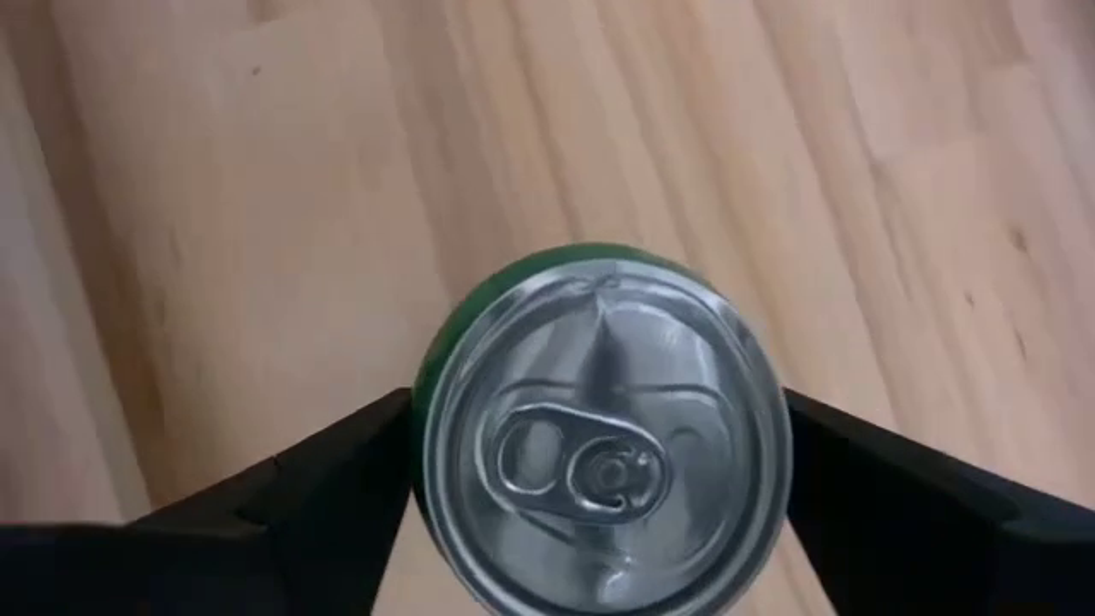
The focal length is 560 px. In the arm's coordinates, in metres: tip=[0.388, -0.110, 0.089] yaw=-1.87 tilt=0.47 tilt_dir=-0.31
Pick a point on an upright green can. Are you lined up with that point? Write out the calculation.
Upright green can: pixel (603, 449)
Going straight down, the gripper lands at: (597, 405)
Error right in the image: about -0.002 m
Error up in the image: about -0.005 m
Image right, in the arm's axes = (cos(yaw), sin(yaw)) = (cos(-1.87), sin(-1.87)) = (-0.295, -0.956)
Image up, in the arm's axes = (-sin(yaw), cos(yaw)) = (0.956, -0.295)
Move = error right * image right + error up * image up = -0.002 * (-0.295, -0.956) + (-0.005) * (0.956, -0.295) = (-0.004, 0.003) m
New position = tip + move = (0.388, -0.110) + (-0.004, 0.003) = (0.384, -0.107) m
Distance to move = sqrt((-0.004)^2 + 0.003^2) = 0.005 m
Lined up (within 0.02 m)? 0.005 < 0.02, so yes
